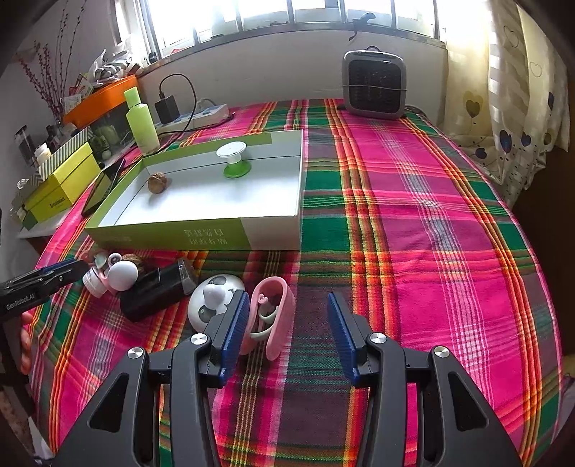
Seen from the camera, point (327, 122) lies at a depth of 33.5cm.
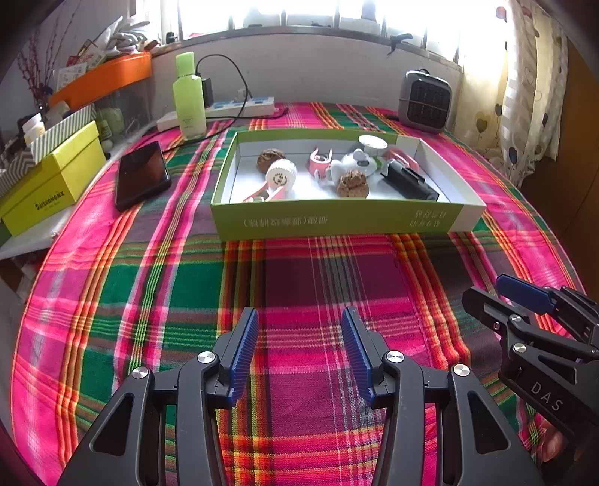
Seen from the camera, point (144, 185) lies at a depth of 21.4cm.
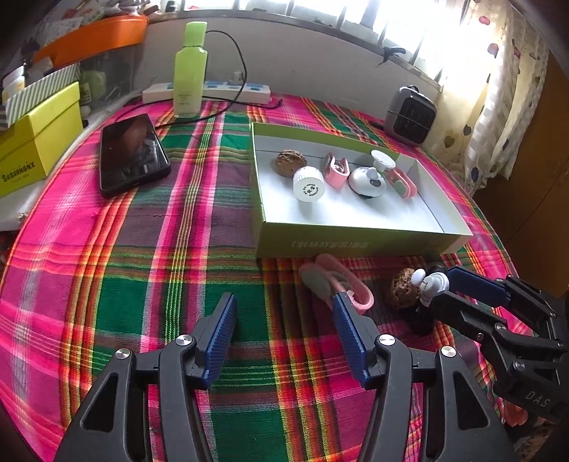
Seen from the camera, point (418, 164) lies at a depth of 26.1cm.
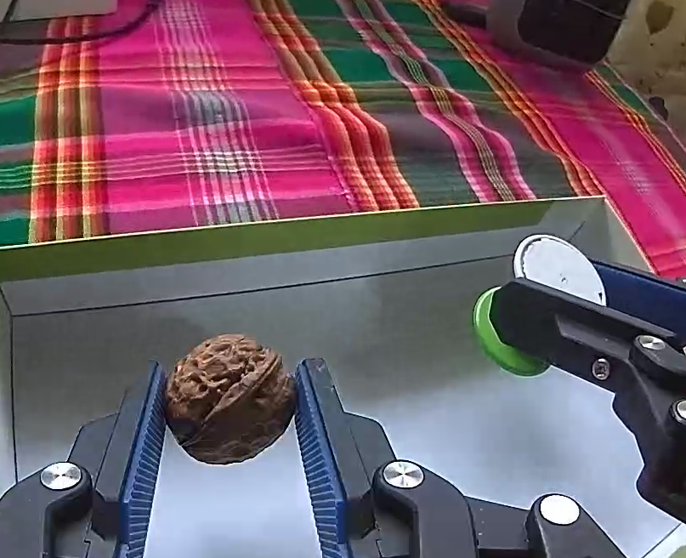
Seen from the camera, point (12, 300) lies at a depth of 13.4cm.
